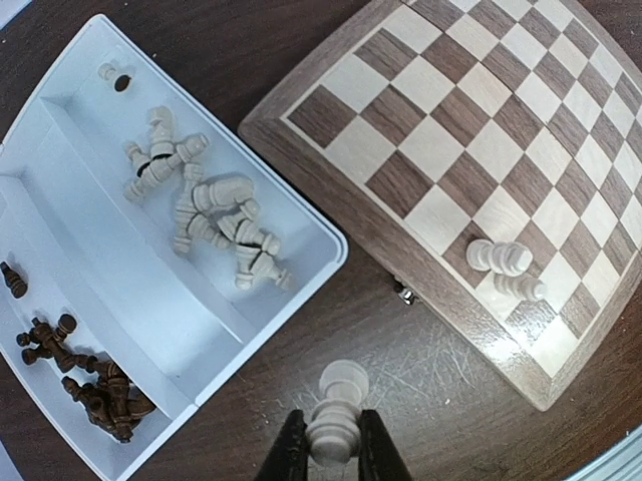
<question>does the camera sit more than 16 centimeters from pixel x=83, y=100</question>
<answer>Yes</answer>
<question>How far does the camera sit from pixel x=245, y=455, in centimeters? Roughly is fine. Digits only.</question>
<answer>22</answer>
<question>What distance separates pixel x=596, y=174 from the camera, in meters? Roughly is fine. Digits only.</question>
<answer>0.19</answer>
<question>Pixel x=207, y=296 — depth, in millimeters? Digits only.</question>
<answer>198</answer>
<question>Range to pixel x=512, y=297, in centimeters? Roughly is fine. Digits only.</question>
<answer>19</answer>
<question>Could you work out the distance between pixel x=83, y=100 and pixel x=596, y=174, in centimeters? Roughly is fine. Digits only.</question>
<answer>40</answer>
